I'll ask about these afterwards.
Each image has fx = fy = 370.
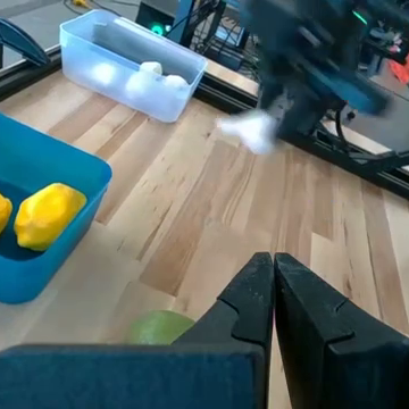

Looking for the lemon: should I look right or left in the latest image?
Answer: left
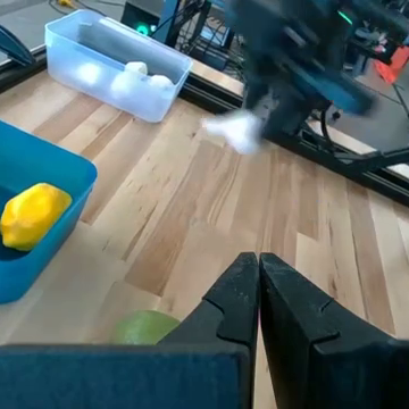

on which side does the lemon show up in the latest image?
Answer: left
